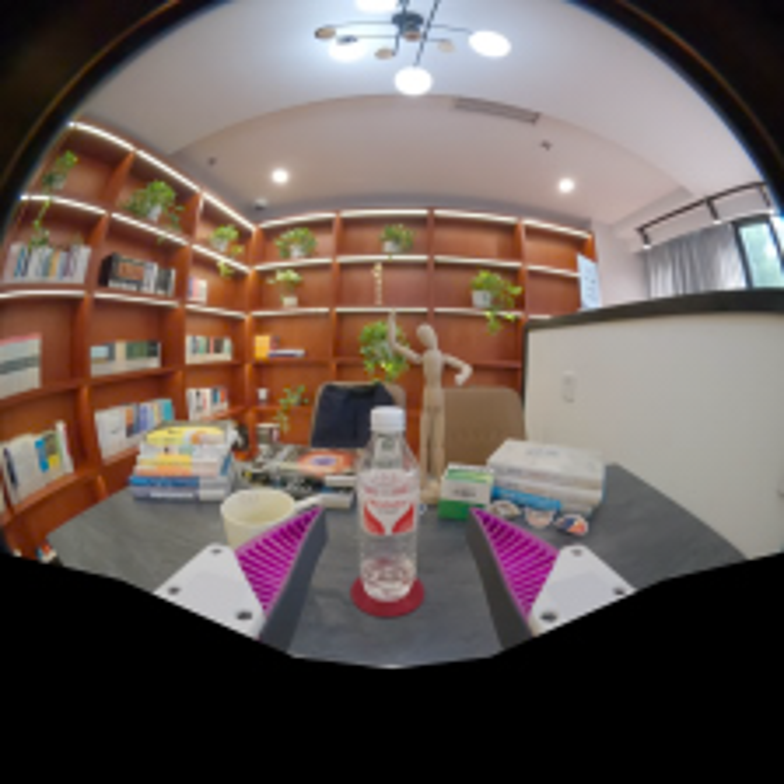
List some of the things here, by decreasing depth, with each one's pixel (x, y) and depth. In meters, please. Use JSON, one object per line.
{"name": "green potted plant", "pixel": [295, 397], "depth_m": 2.538}
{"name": "wooden bookshelf", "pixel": [264, 309], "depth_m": 2.448}
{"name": "green potted plant", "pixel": [383, 362], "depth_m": 2.361}
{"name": "green potted plant", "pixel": [285, 278], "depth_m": 2.333}
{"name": "green potted plant", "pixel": [299, 243], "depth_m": 2.272}
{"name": "green potted plant", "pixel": [397, 239], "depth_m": 2.267}
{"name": "green potted plant", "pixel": [491, 292], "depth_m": 2.230}
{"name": "green potted plant", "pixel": [222, 239], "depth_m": 1.904}
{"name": "brown chair", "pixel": [397, 393], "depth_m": 1.205}
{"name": "brown chair", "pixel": [477, 421], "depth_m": 1.187}
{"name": "wooden mannequin figure", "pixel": [432, 439], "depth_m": 0.578}
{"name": "book", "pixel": [516, 460], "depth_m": 0.546}
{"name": "green and white box", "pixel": [463, 488], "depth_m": 0.472}
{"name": "white mug", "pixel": [250, 512], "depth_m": 0.326}
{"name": "red round coaster", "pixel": [376, 607], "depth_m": 0.282}
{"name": "clear plastic bottle", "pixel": [386, 474], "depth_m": 0.267}

